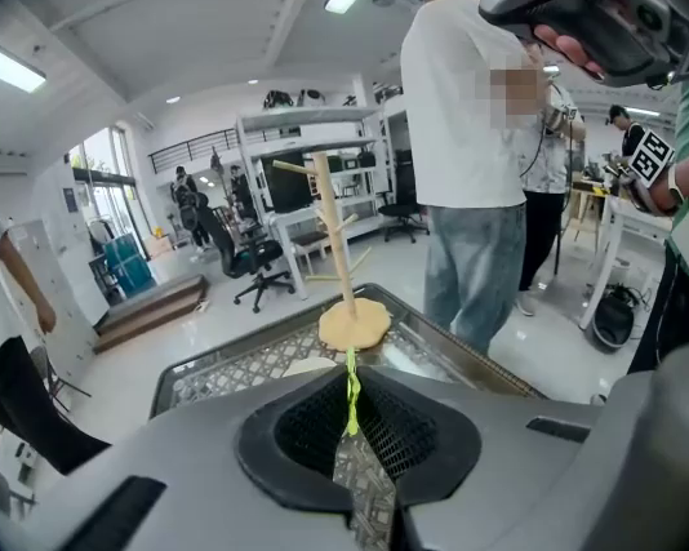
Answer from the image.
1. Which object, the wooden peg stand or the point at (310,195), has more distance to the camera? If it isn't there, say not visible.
point at (310,195)
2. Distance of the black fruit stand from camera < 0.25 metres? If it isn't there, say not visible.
not visible
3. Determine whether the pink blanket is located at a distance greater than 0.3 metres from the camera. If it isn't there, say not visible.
not visible
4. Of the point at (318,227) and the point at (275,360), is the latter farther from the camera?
no
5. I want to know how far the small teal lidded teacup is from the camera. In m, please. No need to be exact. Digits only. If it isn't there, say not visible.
not visible
